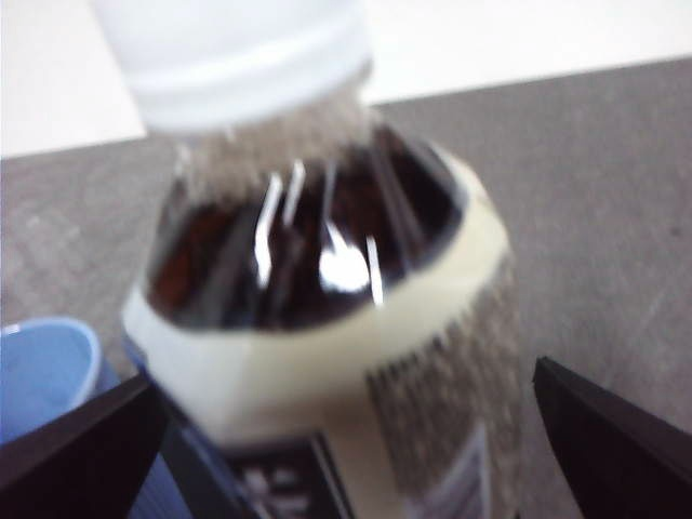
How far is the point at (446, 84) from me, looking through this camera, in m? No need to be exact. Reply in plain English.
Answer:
0.55 m or so.
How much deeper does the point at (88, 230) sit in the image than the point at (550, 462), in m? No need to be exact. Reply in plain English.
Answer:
Roughly 0.27 m farther from the camera.
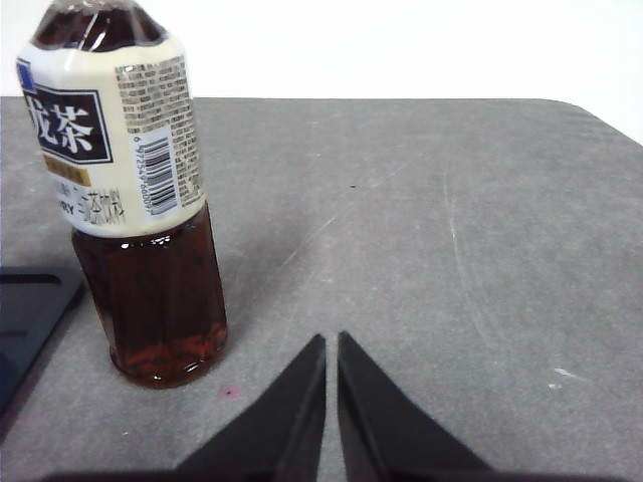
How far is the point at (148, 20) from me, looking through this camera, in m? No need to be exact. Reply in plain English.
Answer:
0.17 m or so.
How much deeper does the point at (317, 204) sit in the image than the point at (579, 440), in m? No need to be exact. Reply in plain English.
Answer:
Roughly 0.19 m farther from the camera.
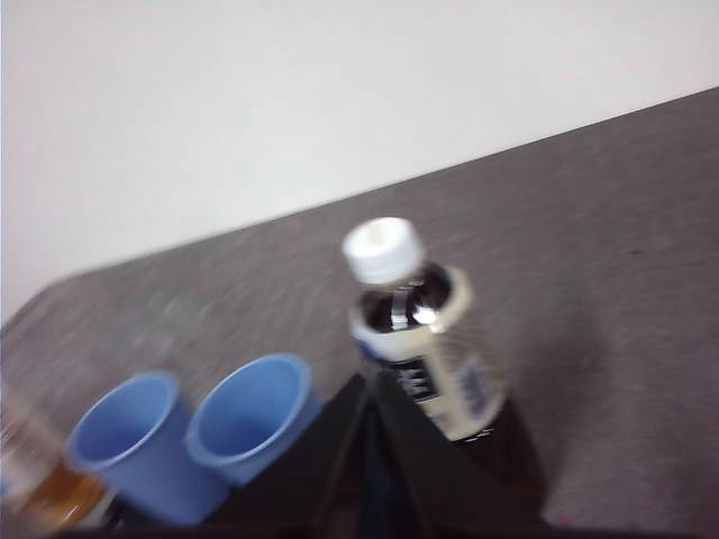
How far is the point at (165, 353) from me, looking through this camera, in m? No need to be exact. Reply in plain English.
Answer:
0.62 m or so.
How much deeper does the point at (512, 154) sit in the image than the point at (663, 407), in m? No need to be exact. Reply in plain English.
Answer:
Roughly 0.35 m farther from the camera.
